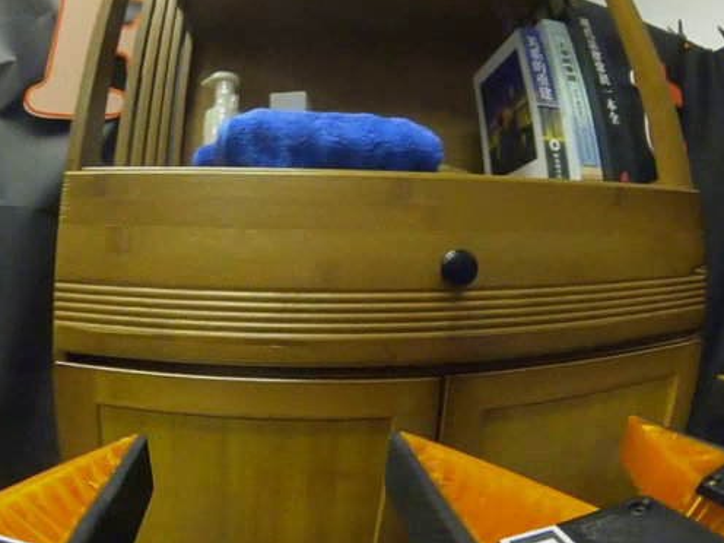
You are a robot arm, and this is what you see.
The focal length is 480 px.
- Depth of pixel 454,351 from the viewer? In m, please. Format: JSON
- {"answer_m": 0.303}
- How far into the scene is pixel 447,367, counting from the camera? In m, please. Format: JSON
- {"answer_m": 0.310}
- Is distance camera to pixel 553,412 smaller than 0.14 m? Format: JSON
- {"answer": false}
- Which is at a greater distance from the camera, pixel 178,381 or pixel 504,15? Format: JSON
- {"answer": "pixel 504,15"}
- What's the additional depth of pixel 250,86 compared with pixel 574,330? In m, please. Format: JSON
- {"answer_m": 0.352}
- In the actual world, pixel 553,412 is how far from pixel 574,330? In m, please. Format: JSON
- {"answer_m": 0.072}
